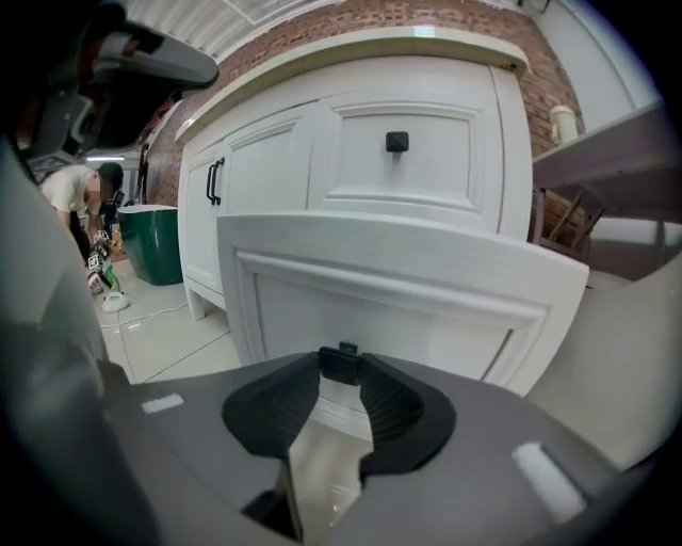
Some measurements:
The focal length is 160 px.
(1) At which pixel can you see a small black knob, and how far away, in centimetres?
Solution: (341,363), 10 cm
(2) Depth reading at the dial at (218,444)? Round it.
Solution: This photo doesn't show any dial.
